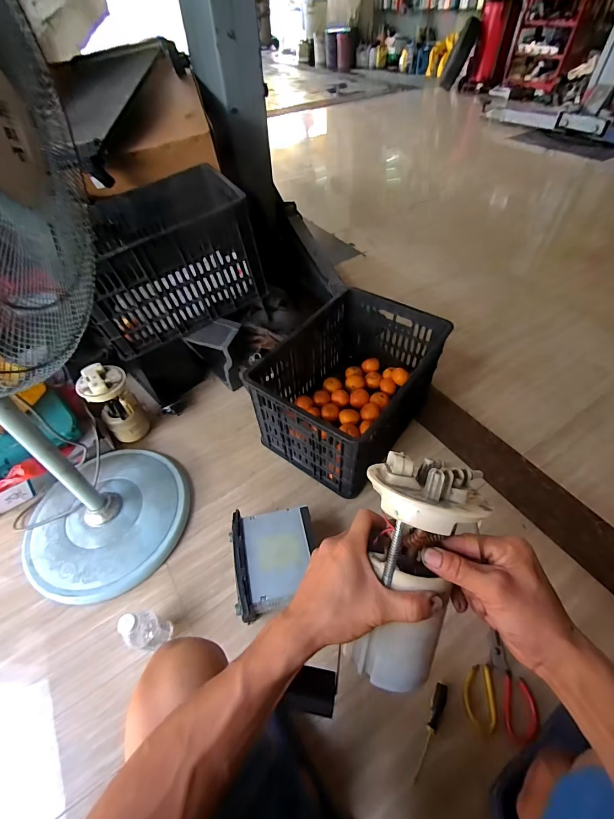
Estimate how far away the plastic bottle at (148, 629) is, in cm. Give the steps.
Edge pixels: (117, 631), (173, 631)
Physical size ≈ 11.0 cm
Size in the image = 173 − 117 = 56 px
Focal length ≈ 350 px
Distance = focal length × physical size / size in the image = 350 × 11.0 / 56 = 68.8 cm
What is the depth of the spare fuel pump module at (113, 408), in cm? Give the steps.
Edge pixels: (87, 366), (146, 436)
Physical size ≈ 26.3 cm
Size in the image = √((146 − 87)² + (436 − 366)²) = 92 px
Distance = focal length × physical size / size in the image = 350 × 26.3 / 92 = 100.1 cm
